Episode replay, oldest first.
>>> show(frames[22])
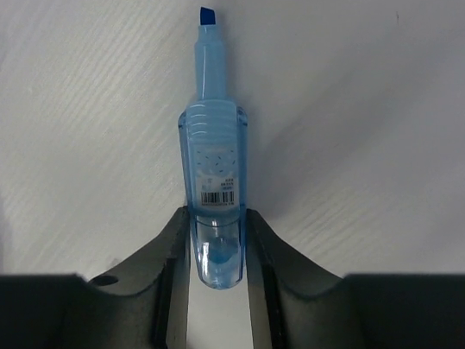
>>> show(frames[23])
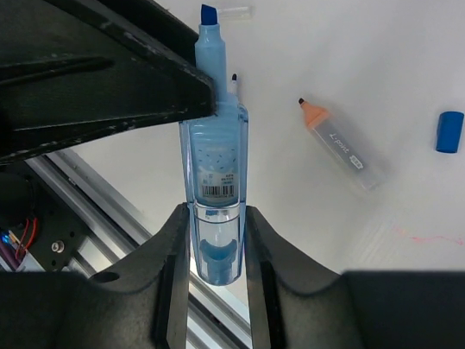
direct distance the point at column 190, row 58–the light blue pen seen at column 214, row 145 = 0.038 m
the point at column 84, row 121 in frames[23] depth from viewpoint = 0.109 m
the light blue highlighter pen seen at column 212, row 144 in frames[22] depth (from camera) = 0.123 m
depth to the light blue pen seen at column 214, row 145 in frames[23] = 0.126 m
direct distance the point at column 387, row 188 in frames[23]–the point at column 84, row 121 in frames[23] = 0.250 m
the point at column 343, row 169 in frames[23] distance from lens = 0.293 m
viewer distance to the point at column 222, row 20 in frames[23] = 0.348 m
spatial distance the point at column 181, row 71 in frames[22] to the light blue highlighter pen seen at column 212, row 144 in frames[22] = 0.032 m
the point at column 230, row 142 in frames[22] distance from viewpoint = 0.124 m
